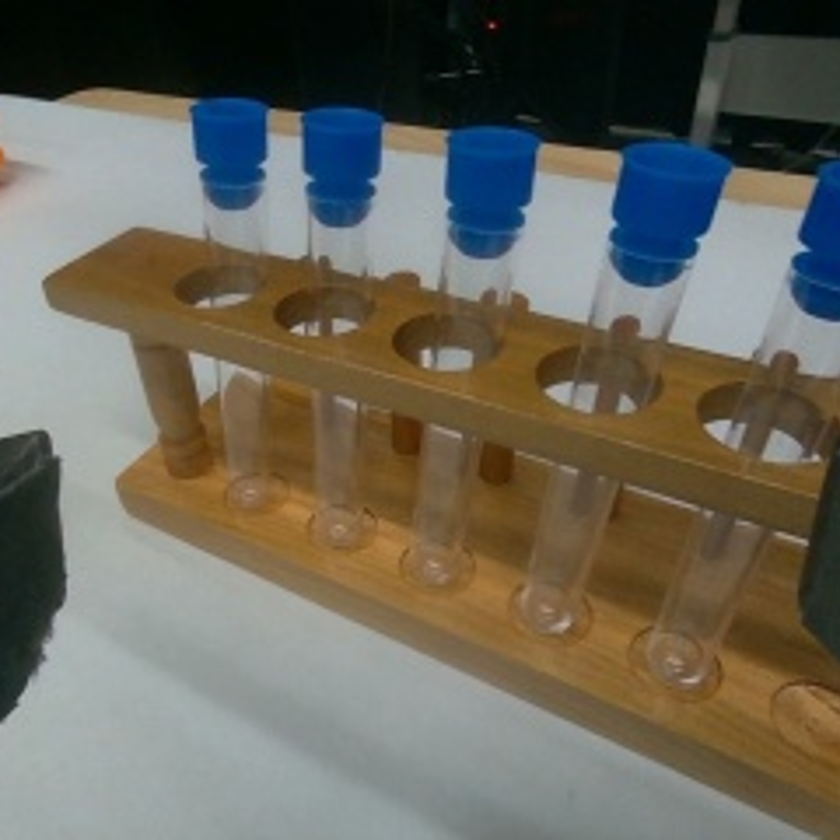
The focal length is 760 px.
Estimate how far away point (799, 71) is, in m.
1.439
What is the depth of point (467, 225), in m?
0.134
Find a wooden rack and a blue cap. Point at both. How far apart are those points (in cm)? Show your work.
Wooden rack: at (789, 740), depth: about 15.4 cm
Blue cap: at (225, 117), depth: about 15.3 cm
Difference across the image: about 17.1 cm
Depth difference = 15.4 - 15.3 = 0.1 cm
Distance = sqrt(difference across the image^2 + depth difference^2) = sqrt(17.1^2 + 0.1^2) = 17.1 cm
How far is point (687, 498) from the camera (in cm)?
12.6
